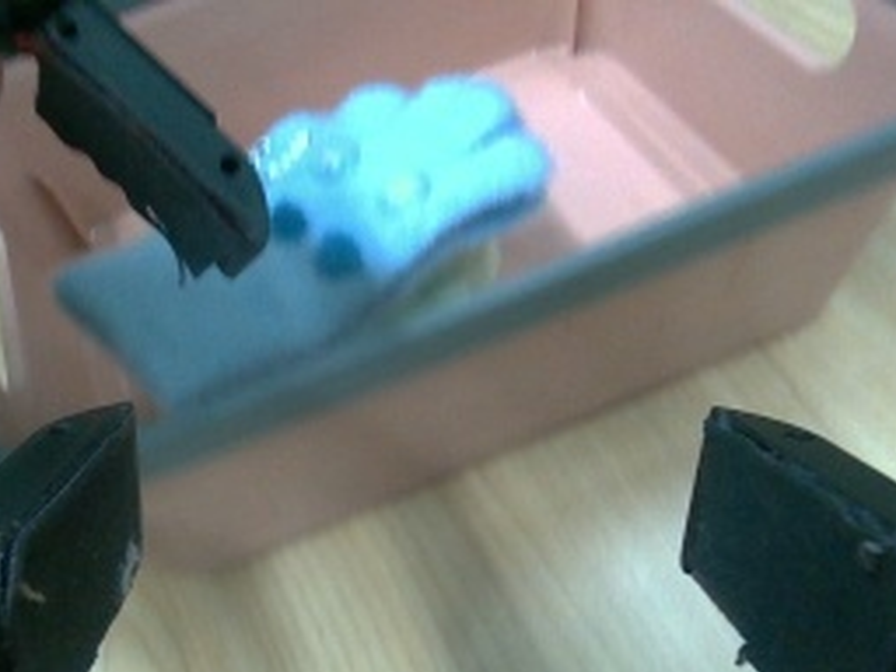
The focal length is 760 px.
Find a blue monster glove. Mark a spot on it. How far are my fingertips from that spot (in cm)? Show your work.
Where the fingertips would meet: pixel (398, 463), depth ≈ 11.2 cm
Blue monster glove: pixel (404, 176), depth ≈ 20.7 cm
Ahead = object depth − fingertip depth = 20.7 − 11.2 = 9.5 cm
Right of the fingertips ≈ 0.9 cm
Down from the fingertips ≈ -7.2 cm
Straight-line distance = √(ahead² + right² + down²) = √(9.5² + 0.9² + (-7.2)²) = 12.0 cm
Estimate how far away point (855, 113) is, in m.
0.220
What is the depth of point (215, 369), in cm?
18.8
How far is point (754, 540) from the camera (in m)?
0.083
